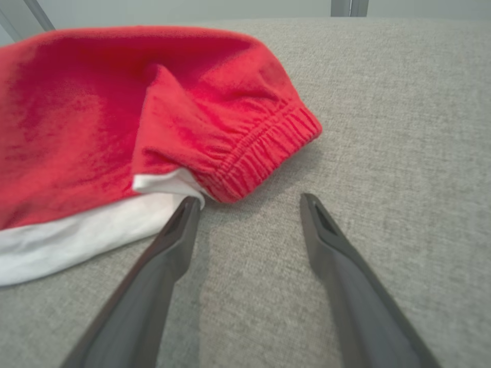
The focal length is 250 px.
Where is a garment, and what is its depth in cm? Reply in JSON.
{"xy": [93, 123], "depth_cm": 10.3}
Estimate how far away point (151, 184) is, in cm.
8.9
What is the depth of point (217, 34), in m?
0.10
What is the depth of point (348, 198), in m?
0.10
